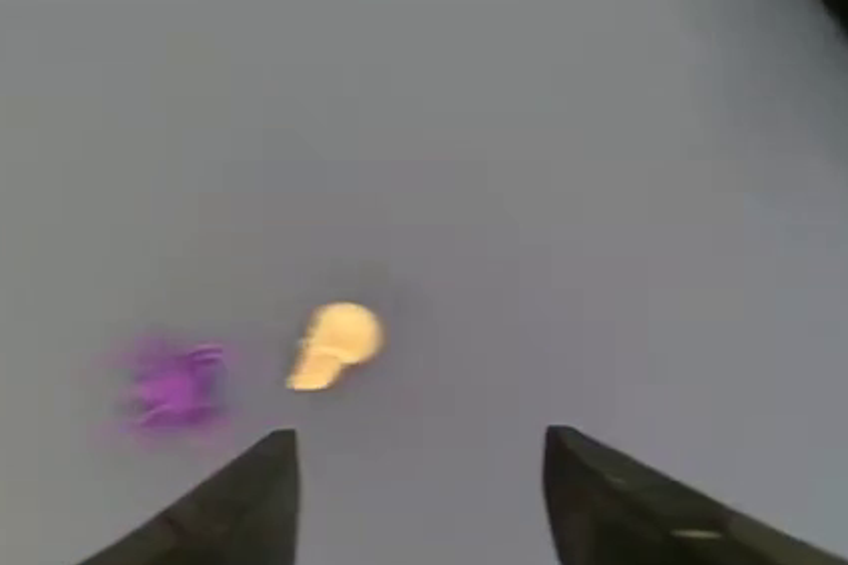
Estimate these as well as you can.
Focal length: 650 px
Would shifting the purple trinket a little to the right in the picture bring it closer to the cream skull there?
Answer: Yes.
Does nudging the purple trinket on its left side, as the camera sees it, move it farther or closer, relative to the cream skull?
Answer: Closer.
